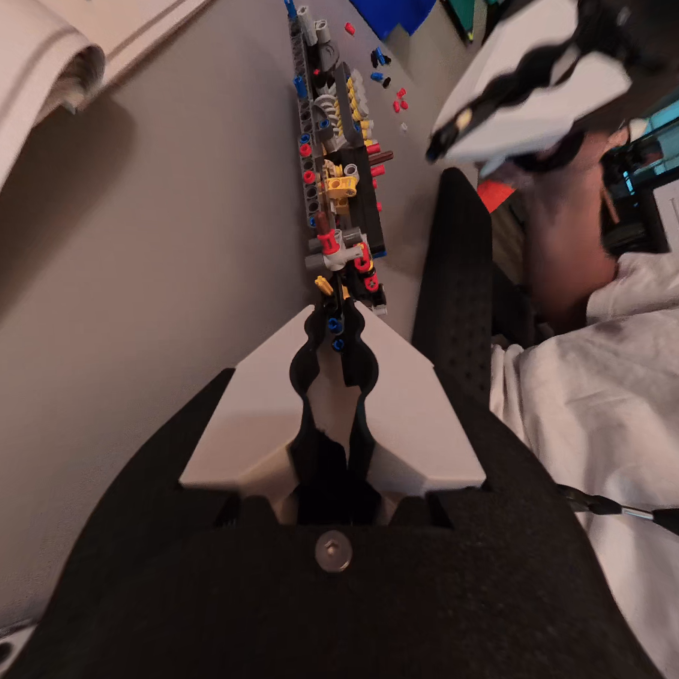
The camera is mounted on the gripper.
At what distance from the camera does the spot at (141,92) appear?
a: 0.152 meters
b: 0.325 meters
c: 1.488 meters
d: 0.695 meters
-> a
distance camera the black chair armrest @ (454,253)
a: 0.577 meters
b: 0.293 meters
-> b
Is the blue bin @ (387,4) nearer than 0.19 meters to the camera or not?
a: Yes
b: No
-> b
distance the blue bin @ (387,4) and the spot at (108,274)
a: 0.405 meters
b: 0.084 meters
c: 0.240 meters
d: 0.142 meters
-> a
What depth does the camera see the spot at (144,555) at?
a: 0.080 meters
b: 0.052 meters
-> b
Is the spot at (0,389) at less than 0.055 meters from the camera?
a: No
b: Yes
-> a
